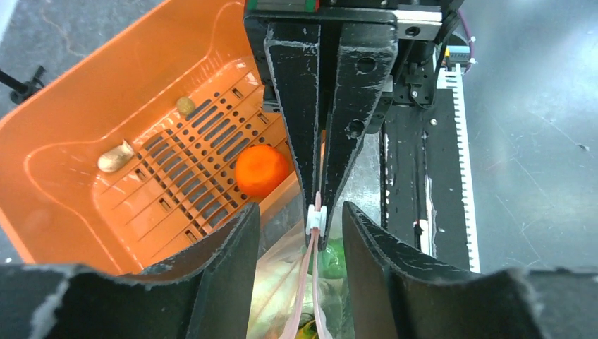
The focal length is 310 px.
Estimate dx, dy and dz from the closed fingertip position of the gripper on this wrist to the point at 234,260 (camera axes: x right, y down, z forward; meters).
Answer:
(-0.020, 0.009, -0.055)

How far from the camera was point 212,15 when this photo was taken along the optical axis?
42.3 cm

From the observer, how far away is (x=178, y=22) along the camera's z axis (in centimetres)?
39.4

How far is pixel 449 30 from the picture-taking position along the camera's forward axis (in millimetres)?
401

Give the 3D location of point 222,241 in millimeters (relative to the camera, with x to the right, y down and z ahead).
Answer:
(-26, 22, 96)

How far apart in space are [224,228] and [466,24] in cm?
59.4

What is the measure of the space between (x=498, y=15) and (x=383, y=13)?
57.3 centimetres

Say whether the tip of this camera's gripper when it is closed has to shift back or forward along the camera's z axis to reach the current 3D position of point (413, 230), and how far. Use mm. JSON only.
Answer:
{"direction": "forward", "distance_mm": 289}

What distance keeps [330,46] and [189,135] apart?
0.399m

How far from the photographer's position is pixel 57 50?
0.560 metres

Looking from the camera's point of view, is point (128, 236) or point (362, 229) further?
point (128, 236)

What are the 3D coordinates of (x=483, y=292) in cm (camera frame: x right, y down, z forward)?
(2.3, 1.6, 3.9)

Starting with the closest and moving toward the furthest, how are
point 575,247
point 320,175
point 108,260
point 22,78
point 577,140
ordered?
point 320,175, point 108,260, point 575,247, point 577,140, point 22,78

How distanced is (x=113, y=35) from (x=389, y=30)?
2.060 ft

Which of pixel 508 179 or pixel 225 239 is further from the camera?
pixel 508 179

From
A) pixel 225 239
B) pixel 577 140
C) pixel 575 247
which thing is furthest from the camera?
pixel 577 140

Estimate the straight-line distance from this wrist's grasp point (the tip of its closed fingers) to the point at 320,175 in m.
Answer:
0.023

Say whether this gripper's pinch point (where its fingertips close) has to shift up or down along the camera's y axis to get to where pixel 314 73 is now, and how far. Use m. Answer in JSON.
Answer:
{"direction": "up", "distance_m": 0.057}

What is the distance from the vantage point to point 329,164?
152mm

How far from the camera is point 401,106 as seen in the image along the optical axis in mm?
496

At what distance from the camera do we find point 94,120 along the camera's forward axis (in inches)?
15.93

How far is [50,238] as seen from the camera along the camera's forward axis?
0.321 meters

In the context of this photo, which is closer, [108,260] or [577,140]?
[108,260]

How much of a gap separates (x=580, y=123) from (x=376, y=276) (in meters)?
0.576

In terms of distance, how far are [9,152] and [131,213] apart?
153 mm

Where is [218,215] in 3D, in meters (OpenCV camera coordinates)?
(-0.123, 0.064, 0.437)

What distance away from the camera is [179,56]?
17.07 inches
